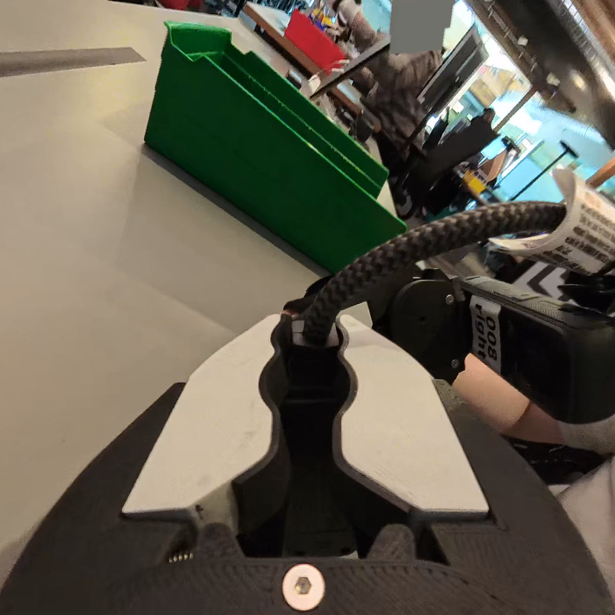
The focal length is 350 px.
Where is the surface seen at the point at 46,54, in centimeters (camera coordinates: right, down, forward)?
(-25.5, -24.4, 37.8)

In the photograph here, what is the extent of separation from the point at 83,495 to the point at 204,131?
0.362m

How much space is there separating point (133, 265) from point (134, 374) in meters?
0.091

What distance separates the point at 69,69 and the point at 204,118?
0.159m

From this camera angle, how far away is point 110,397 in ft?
0.590

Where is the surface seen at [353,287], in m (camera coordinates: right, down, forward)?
(0.013, -0.005, 0.103)

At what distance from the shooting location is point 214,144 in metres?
0.365

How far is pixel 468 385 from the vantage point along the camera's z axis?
371mm

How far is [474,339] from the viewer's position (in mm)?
201

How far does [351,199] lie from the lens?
1.235ft

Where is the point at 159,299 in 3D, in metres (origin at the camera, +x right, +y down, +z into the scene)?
(-0.102, -0.004, 0.247)

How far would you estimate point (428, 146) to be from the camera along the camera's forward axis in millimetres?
3792

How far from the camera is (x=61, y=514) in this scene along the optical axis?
0.198ft

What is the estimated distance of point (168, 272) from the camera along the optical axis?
271 mm

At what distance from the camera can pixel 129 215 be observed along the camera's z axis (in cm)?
28.8

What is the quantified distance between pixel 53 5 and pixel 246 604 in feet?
2.134

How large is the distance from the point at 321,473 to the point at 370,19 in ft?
19.066

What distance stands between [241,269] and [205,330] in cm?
9.6
